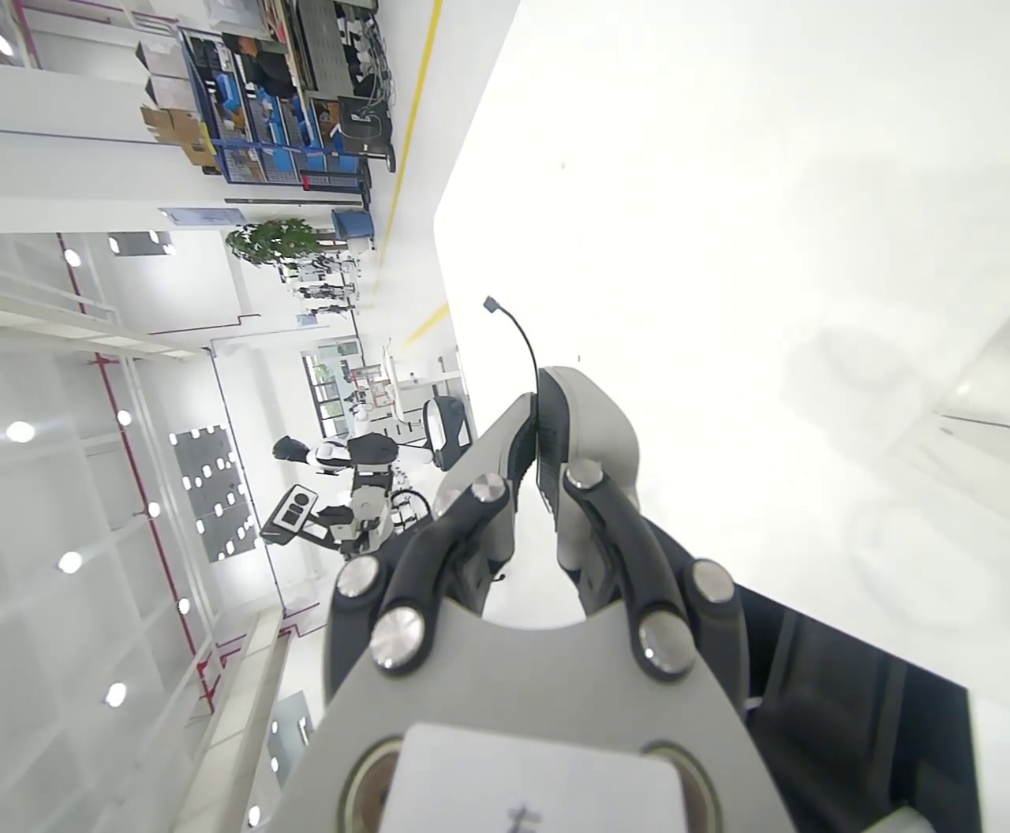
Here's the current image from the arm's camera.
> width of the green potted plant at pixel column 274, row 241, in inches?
Around 23.8 in, I'd say.
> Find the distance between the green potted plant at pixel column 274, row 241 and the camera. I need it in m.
I'd say 5.026 m.
